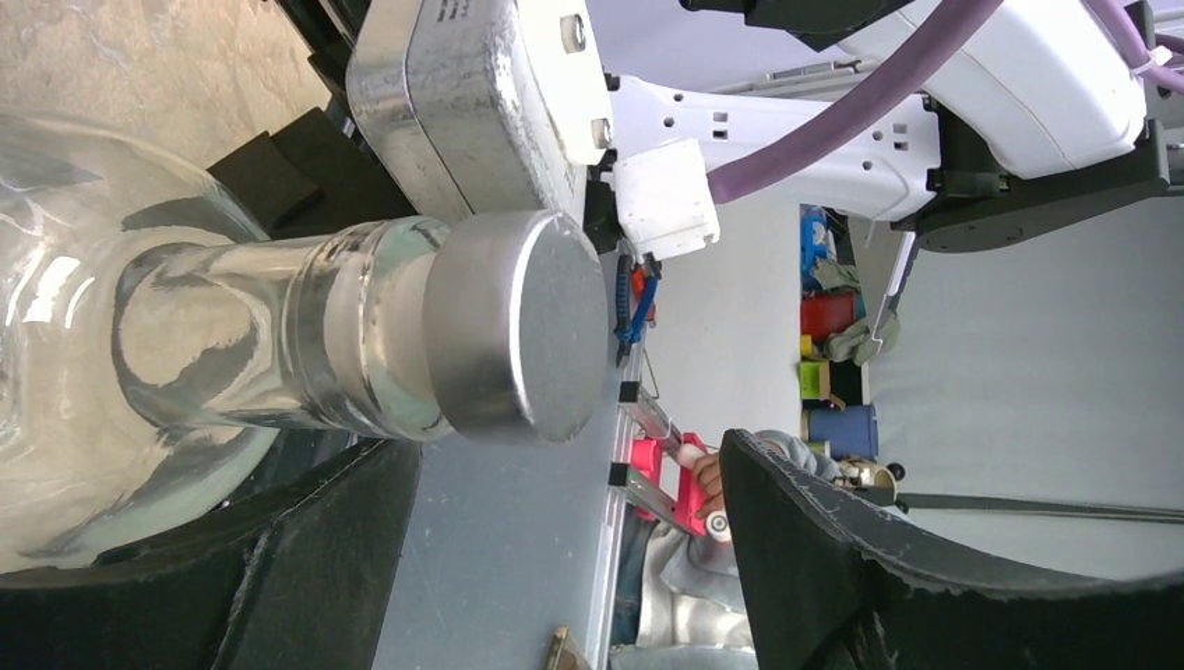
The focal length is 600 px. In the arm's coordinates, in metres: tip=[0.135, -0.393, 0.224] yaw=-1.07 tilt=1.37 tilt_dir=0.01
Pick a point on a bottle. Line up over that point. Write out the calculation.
Bottle: pixel (467, 356)
Where the gripper would land: (57, 440)
Offset right in the image ≈ -0.076 m (as if seen from straight overhead; perspective puts the point's pixel right of the landing spot)
Offset up in the image ≈ 0.006 m
Image right, in the arm's axes = (cos(yaw), sin(yaw)) = (cos(-1.07), sin(-1.07)) = (0.480, -0.877)
Image up, in the arm's axes = (-sin(yaw), cos(yaw)) = (0.877, 0.480)
Move = offset right * image right + offset up * image up = -0.076 * (0.480, -0.877) + 0.006 * (0.877, 0.480) = (-0.031, 0.070) m
Goal = tip + move = (0.135, -0.393) + (-0.031, 0.070) = (0.104, -0.323) m
Length of the move = sqrt((-0.031)^2 + 0.070^2) = 0.077 m
Lined up to begin with (within 0.02 m)? 0.077 >= 0.02, so no
